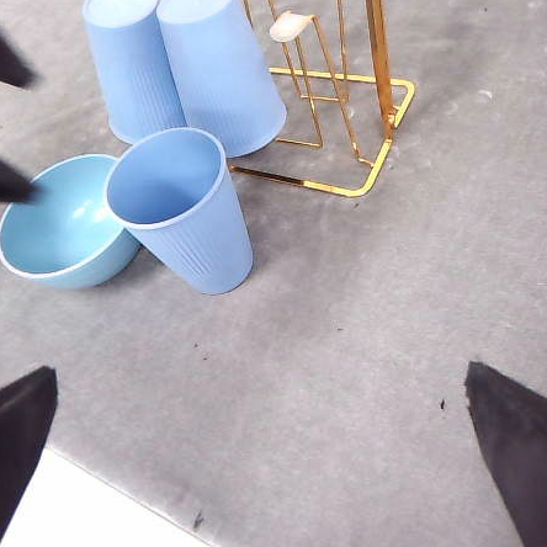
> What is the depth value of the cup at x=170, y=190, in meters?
0.390 meters
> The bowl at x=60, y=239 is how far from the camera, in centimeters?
47.6 centimeters
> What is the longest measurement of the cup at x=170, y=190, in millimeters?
116 millimeters
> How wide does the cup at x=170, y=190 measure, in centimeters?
7.0 centimeters
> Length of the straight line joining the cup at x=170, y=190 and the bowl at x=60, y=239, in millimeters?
142 millimeters
